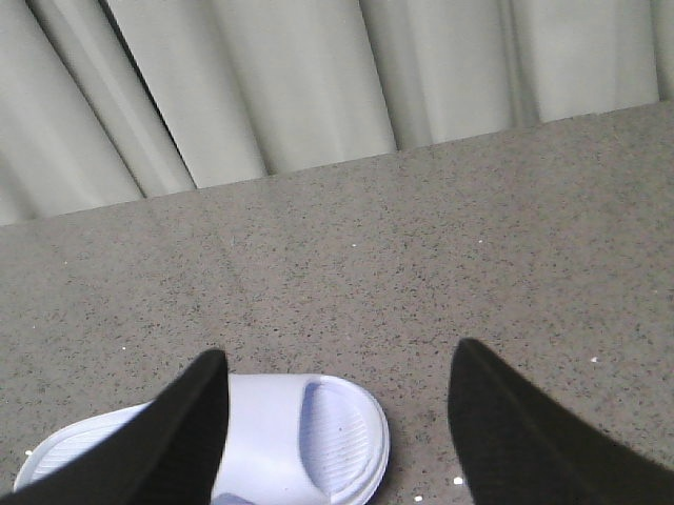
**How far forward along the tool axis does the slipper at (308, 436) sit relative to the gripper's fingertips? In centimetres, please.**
15.0cm or so.

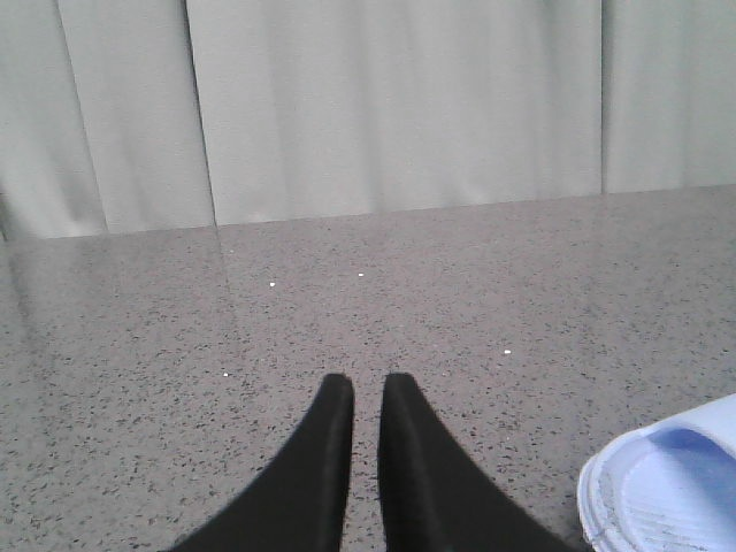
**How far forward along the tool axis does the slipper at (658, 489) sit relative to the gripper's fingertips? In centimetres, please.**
6.1cm or so.

